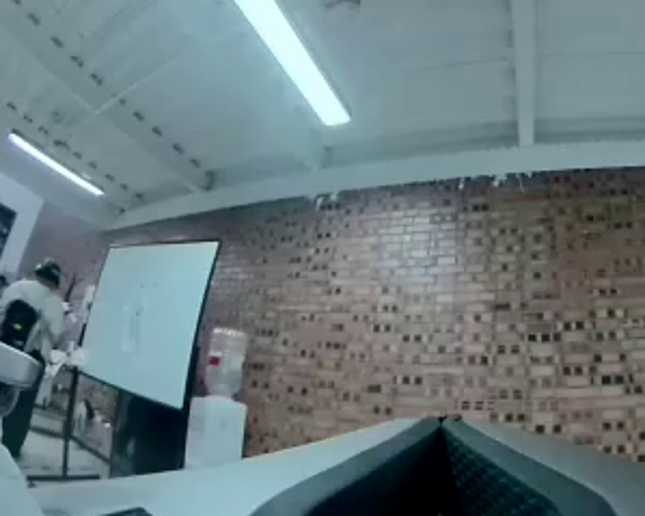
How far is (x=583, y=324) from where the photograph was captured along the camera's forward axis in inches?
56.78

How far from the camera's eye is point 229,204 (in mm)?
3623

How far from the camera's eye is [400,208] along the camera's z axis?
245.8cm

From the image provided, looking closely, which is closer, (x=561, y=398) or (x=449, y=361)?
(x=561, y=398)

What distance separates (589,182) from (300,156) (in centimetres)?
248.0

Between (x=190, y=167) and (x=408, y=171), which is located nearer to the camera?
(x=408, y=171)

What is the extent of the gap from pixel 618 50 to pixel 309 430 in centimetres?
331.9

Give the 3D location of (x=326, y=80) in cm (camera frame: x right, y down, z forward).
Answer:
(-2.4, -105.2, 186.1)

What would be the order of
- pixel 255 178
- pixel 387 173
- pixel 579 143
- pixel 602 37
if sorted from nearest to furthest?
1. pixel 602 37
2. pixel 579 143
3. pixel 387 173
4. pixel 255 178

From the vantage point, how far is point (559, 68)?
5.248ft

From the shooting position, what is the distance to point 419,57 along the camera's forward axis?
1.954m

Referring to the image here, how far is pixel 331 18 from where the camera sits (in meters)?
1.877

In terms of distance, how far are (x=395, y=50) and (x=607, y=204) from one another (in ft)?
5.959

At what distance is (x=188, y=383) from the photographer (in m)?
1.800

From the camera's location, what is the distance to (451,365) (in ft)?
5.909

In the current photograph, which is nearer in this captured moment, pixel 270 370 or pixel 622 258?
pixel 622 258

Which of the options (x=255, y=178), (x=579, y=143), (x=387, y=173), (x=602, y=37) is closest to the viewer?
(x=602, y=37)

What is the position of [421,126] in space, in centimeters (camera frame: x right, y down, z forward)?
(78.6, -113.0, 255.9)

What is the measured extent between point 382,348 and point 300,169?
6.785ft

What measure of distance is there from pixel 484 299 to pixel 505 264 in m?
0.274

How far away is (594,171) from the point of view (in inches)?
67.61

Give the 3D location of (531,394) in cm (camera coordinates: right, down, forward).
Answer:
(112.0, 79.6, 148.4)

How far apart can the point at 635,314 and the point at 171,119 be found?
13.802ft
